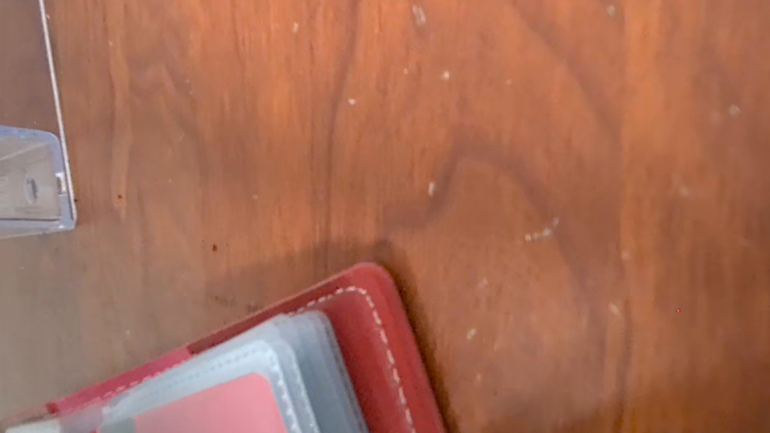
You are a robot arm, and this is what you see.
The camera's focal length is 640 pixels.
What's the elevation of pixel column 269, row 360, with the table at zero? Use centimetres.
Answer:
1.7
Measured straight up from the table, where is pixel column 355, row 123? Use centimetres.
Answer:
0.0
